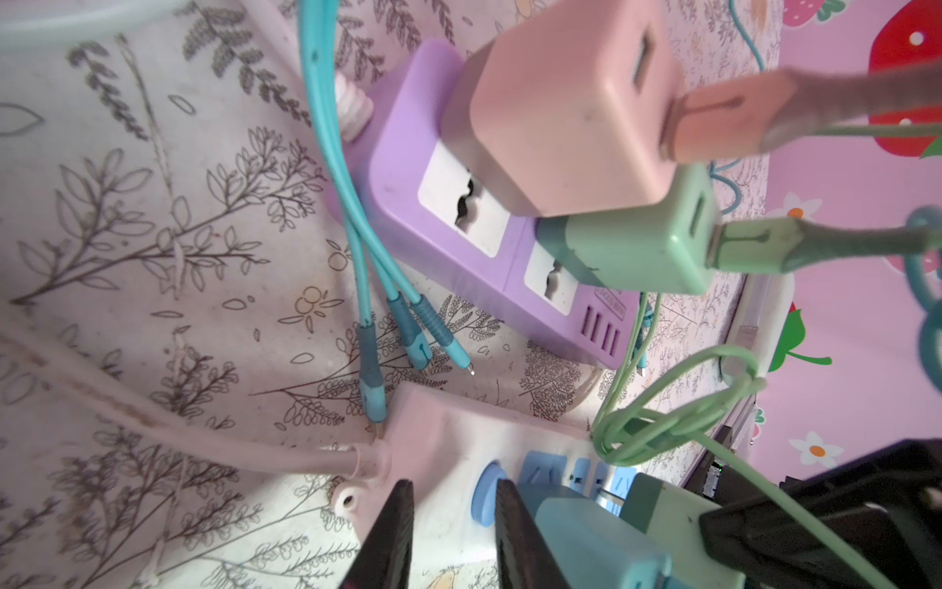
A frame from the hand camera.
After a 180-degree roll of the camera about its lens axis, is the purple power strip pictured to the left or right of the plug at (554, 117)? right
Is the purple power strip's center x pixel coordinate less than the teal charger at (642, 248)'s? yes
After flipping this image so top swaps with bottom, is the teal charger on the right or left? right
